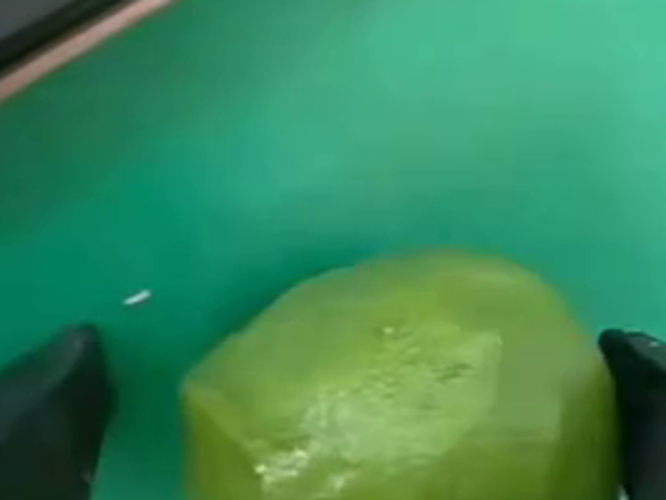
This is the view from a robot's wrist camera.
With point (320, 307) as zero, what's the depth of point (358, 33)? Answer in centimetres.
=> Approximately 2.7 centimetres.
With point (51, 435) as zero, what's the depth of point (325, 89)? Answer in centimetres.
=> Approximately 3.4 centimetres.
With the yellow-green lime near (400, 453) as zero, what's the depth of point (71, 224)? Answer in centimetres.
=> Approximately 2.5 centimetres.
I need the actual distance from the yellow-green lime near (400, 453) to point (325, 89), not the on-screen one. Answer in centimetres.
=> About 5.7 centimetres apart.
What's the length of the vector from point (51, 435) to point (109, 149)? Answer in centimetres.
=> approx 4.2 centimetres
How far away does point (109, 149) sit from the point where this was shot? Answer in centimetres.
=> 11.0 centimetres from the camera.
